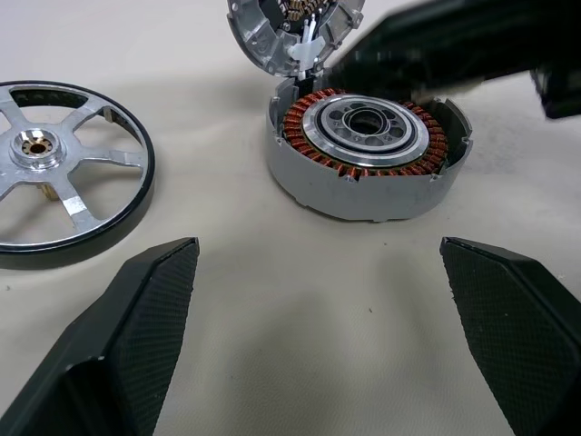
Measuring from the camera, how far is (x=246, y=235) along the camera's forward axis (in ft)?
0.481

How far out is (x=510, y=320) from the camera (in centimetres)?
7.1

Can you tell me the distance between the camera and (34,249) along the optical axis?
122 mm

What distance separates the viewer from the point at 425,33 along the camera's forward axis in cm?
11.0

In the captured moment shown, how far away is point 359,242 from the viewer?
14.8 centimetres

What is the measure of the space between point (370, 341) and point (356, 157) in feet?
0.245

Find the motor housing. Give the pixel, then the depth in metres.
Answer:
(367,151), 0.154 metres

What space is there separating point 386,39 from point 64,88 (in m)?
0.137

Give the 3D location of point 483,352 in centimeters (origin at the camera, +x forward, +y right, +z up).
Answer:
(8.1, 4.5, -3.1)

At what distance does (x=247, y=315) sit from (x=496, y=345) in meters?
0.075

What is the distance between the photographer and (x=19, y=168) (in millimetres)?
131

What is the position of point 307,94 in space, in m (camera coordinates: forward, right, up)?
(0.191, 0.010, 0.068)

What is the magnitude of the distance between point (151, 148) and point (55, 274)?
2.47 inches

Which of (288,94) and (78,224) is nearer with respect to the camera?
(78,224)

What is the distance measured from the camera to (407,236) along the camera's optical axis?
0.498 feet

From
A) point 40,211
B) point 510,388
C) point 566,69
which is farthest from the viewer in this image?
point 40,211

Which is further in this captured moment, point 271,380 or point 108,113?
point 108,113

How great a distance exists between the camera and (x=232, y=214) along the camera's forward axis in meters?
0.154
